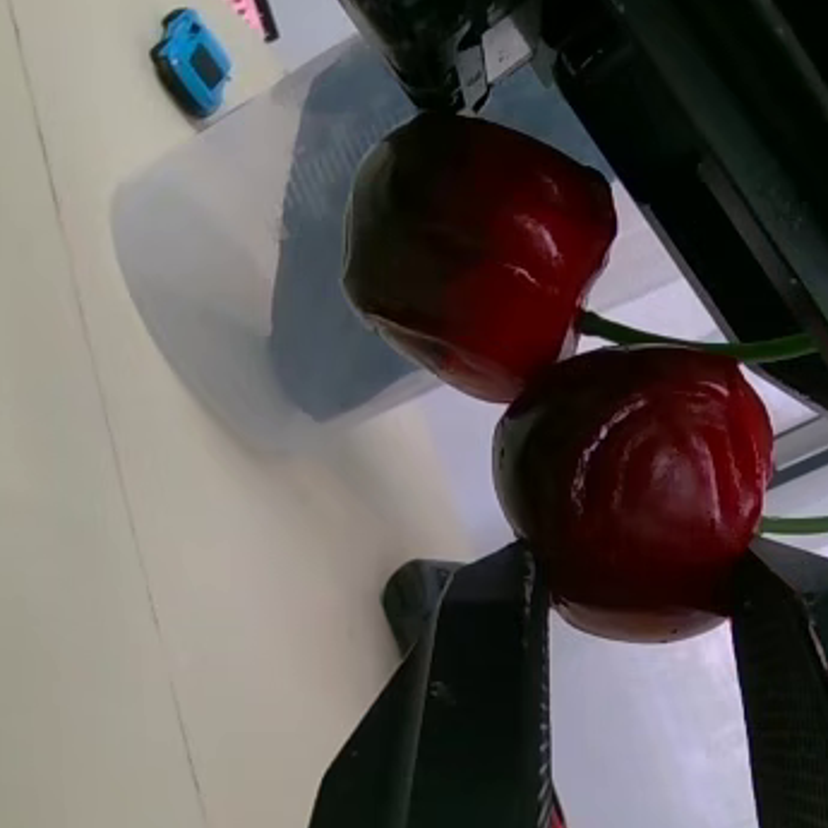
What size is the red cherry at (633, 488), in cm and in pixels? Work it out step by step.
Actual span ~ 2.8 cm
Edge pixels: (633, 349), (633, 639)
Apparent span = 639 - 349 = 290 px
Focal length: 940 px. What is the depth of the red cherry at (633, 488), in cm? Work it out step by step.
Distance = focal length * actual span / apparent span = 940 * 2.8 / 290 = 9.1 cm
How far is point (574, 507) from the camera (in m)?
0.09
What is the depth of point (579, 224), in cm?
9.1
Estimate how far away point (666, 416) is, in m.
0.09
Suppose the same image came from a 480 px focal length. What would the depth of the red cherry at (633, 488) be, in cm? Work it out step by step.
Distance = focal length * actual span / apparent span = 480 * 2.8 / 290 = 4.6 cm
